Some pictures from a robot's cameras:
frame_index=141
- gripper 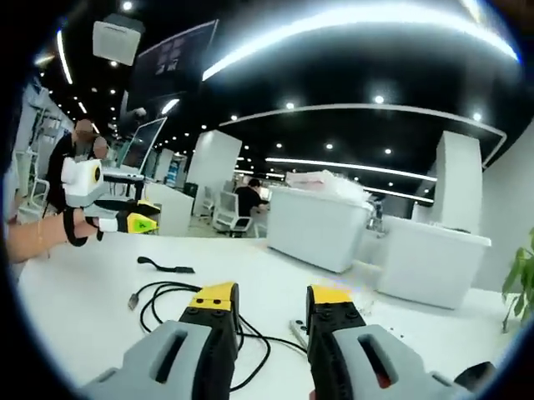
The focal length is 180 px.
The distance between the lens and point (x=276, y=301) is 0.3 m.
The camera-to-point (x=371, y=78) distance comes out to 1.8 m.
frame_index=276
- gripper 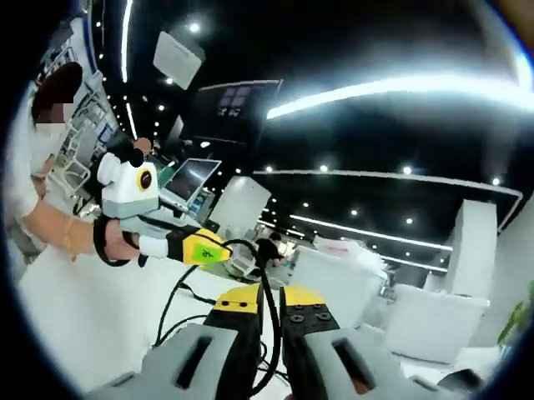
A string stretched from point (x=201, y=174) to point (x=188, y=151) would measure 1.2 m.
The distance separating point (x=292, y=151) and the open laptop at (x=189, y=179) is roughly 3.2 m.
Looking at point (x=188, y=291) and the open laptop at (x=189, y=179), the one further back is the open laptop at (x=189, y=179).
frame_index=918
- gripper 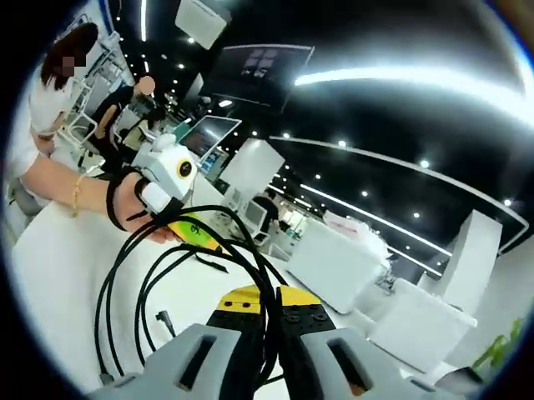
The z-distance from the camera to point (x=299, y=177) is 5.8 m.
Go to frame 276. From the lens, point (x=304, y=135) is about 3.1 m away.
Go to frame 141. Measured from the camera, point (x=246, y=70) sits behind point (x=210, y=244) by 1.8 m.
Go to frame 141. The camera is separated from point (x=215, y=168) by 4.8 m.
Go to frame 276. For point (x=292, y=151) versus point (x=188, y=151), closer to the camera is point (x=188, y=151).
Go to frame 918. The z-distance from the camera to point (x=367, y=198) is 4.5 m.
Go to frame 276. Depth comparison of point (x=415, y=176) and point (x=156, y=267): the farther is point (x=415, y=176).
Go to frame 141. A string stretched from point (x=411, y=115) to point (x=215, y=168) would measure 5.0 m.
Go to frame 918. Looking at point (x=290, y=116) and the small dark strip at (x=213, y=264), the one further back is point (x=290, y=116).
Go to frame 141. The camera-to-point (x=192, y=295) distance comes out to 0.3 m.
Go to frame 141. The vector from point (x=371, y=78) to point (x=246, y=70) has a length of 2.0 m.
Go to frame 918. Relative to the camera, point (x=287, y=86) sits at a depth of 0.6 m.
